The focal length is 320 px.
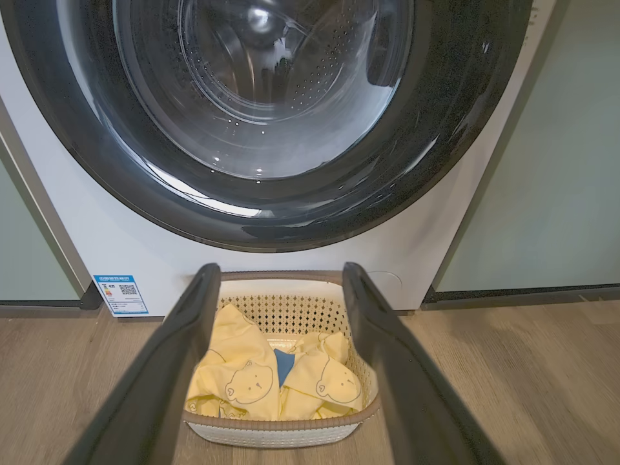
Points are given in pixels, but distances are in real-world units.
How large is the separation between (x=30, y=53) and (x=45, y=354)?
0.560m

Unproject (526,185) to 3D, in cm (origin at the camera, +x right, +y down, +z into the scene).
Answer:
(30.9, -6.8, 47.3)

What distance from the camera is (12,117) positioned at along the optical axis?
0.328m

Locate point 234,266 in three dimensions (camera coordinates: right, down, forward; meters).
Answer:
(-0.126, 0.057, 0.524)

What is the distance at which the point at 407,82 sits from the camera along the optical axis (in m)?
0.335

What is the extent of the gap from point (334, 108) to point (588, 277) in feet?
2.082

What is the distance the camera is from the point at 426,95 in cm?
33.8

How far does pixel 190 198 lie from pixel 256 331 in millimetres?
267

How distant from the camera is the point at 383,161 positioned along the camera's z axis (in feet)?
1.252

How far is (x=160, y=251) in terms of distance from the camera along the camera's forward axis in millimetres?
485

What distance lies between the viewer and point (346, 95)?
0.365 m

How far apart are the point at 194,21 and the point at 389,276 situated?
1.562 feet

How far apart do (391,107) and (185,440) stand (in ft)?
1.786

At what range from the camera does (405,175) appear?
0.385 metres

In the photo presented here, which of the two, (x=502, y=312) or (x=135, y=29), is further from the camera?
(x=502, y=312)

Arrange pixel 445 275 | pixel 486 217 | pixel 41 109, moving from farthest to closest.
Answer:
pixel 445 275
pixel 486 217
pixel 41 109

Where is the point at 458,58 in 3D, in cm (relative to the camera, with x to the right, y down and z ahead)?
(14.5, -17.0, 31.4)

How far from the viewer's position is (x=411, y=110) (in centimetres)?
34.9

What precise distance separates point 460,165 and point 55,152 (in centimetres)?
51.9

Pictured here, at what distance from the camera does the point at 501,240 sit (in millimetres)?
547

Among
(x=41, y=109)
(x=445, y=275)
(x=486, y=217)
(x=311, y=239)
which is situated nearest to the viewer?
(x=41, y=109)

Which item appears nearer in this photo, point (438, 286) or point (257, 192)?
point (257, 192)

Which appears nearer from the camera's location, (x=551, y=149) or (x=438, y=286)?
(x=551, y=149)
